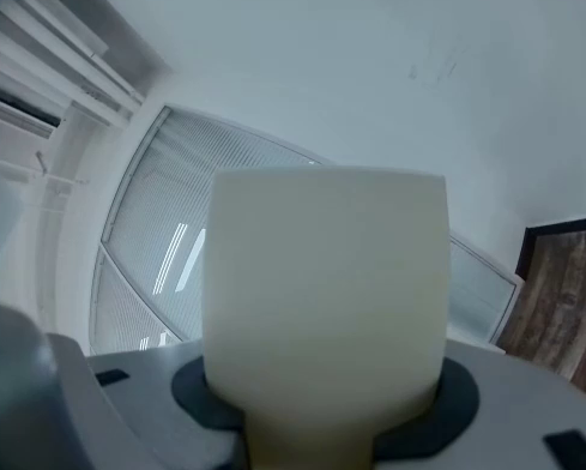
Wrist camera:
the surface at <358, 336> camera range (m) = 0.05
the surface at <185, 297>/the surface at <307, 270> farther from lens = surface at <185, 297>
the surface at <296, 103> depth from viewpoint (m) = 0.66
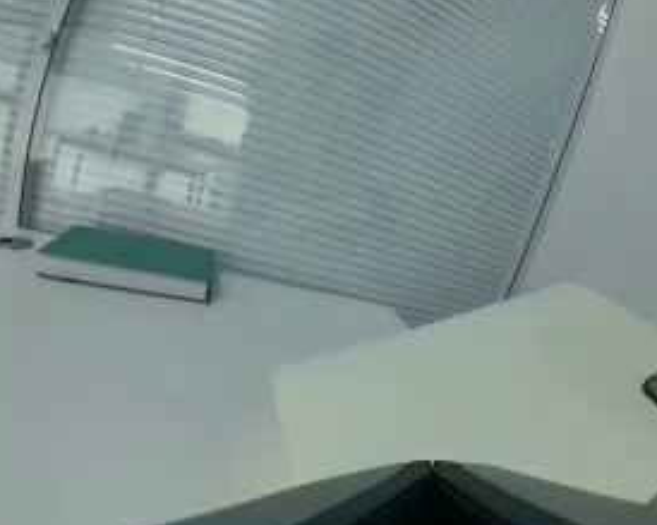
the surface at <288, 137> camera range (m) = 0.68
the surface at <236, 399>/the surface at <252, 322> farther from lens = surface at <252, 322>
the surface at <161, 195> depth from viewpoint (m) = 0.68
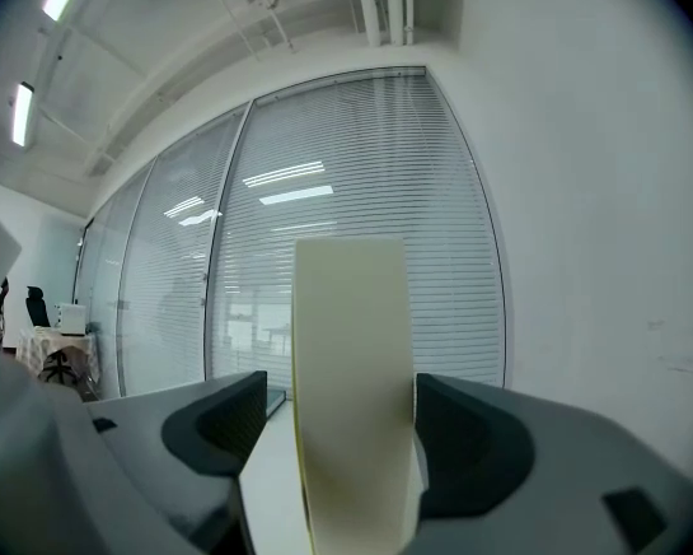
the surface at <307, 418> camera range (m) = 0.07
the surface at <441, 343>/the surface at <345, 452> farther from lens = surface at <441, 343>
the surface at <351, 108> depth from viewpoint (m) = 0.74
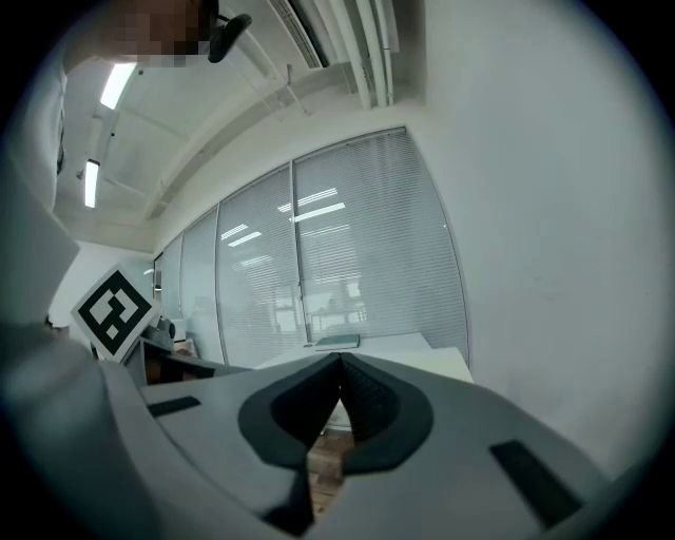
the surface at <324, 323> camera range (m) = 1.10
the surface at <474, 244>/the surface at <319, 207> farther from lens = surface at <319, 207>
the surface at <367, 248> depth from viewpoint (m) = 1.05
